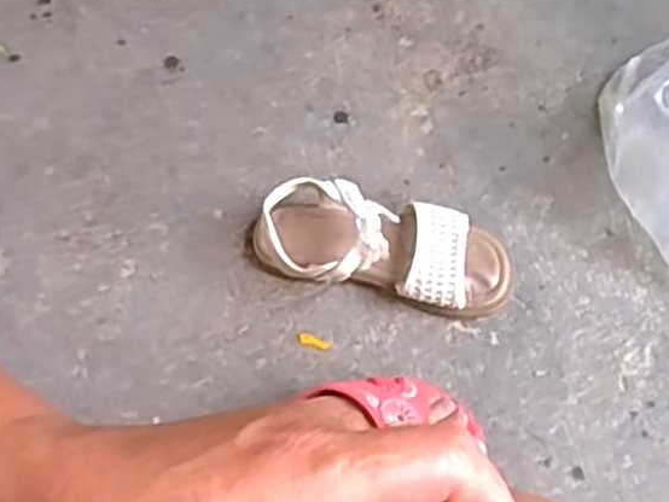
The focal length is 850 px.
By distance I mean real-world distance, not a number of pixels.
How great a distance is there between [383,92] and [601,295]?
0.997 ft

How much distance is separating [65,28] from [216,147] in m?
0.225

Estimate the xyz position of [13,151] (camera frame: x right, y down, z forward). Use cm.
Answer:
(-31.1, -9.9, 85.5)

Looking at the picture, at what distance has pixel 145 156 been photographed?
85.0 cm

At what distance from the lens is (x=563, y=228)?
79.6cm

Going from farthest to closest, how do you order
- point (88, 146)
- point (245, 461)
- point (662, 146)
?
point (88, 146), point (662, 146), point (245, 461)

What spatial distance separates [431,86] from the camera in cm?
87.9

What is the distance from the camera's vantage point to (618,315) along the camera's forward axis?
75.9cm

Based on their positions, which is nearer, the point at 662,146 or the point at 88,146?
the point at 662,146

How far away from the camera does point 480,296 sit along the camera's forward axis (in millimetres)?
744

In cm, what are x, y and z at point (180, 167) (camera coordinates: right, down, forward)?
(-14.9, -8.3, 84.4)

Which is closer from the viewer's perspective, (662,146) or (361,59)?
(662,146)

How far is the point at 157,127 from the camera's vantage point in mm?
867

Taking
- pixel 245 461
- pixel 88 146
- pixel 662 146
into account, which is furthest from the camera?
pixel 88 146

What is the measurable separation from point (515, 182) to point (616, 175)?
0.097 m

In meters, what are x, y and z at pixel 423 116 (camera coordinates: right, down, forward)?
(0.092, -0.139, 0.863)

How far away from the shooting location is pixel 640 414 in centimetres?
72.0

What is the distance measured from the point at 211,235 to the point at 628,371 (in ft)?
1.312

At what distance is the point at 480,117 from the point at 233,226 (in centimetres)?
27.2

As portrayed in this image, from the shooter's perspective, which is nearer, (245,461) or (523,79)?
(245,461)

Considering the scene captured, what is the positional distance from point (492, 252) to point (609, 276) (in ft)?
0.377

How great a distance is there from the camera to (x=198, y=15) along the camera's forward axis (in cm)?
93.5

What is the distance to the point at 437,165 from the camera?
0.831 meters
